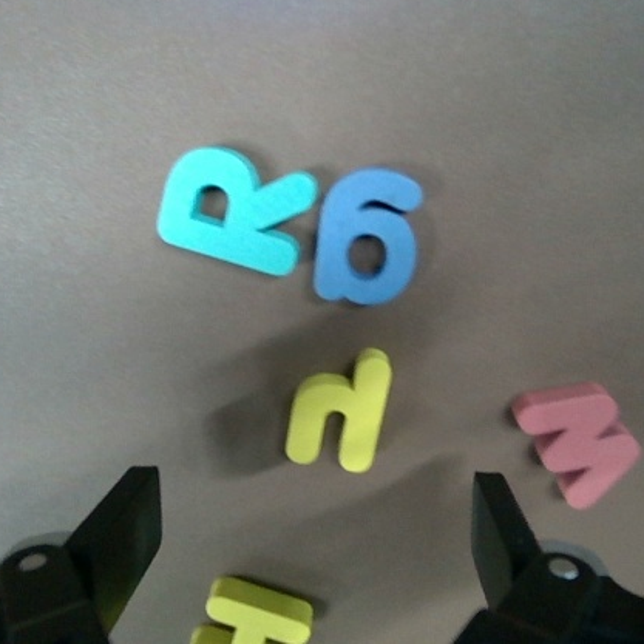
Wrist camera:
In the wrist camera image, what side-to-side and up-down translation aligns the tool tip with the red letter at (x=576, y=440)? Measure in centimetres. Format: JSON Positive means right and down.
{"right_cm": 6.9, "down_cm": -2.0}

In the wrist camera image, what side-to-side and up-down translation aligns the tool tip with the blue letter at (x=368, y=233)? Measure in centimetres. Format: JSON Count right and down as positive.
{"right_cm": 1.4, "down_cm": -7.5}

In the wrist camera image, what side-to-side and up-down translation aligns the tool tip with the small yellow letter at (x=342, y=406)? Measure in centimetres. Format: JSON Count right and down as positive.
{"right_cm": 0.7, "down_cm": -3.0}

